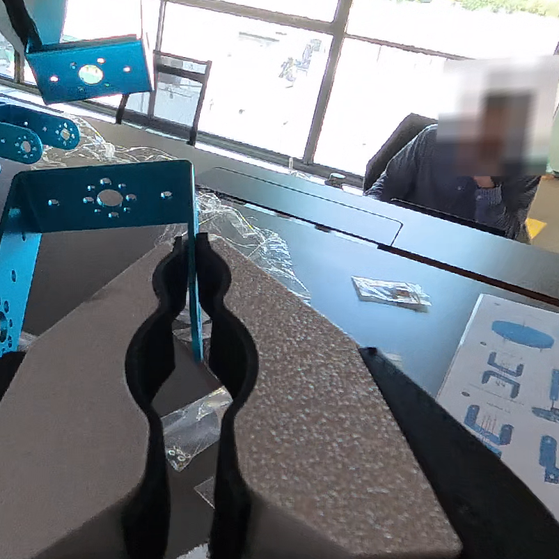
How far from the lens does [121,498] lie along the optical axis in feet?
0.22

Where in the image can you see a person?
(451, 193)

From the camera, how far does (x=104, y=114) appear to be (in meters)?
3.89

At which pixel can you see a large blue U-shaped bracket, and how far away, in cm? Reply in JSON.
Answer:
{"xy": [104, 200], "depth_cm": 17.6}

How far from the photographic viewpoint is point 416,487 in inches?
2.95

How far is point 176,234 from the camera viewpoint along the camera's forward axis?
522 millimetres
